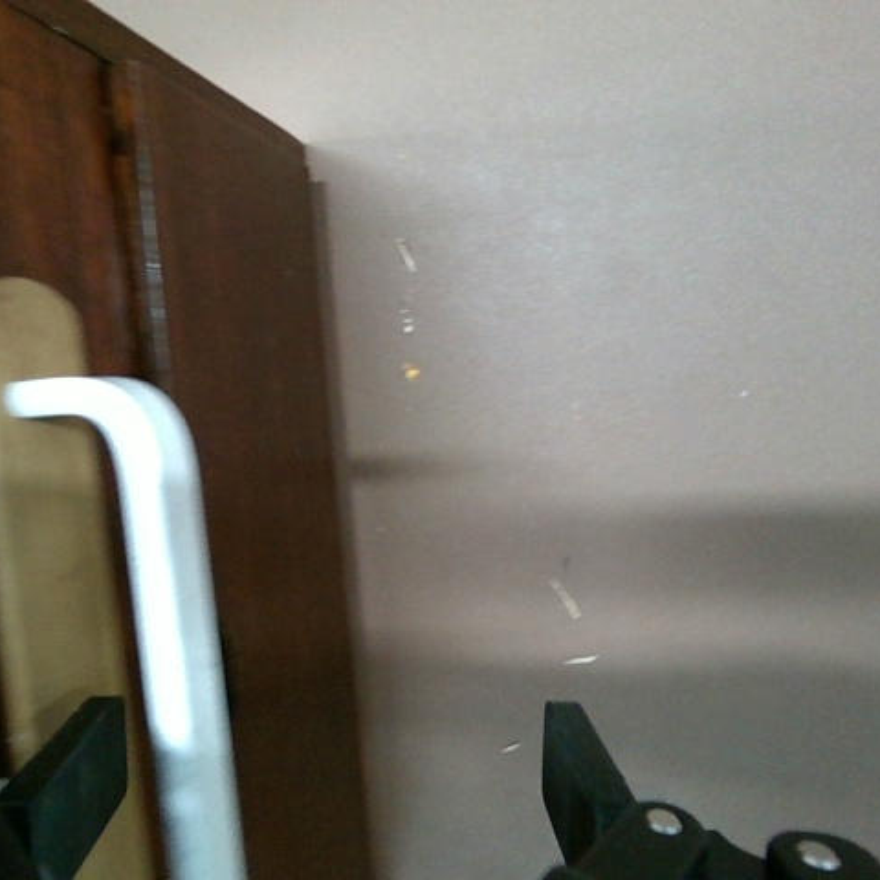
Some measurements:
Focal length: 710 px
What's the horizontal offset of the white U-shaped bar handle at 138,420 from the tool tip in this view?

Left: 3.4cm

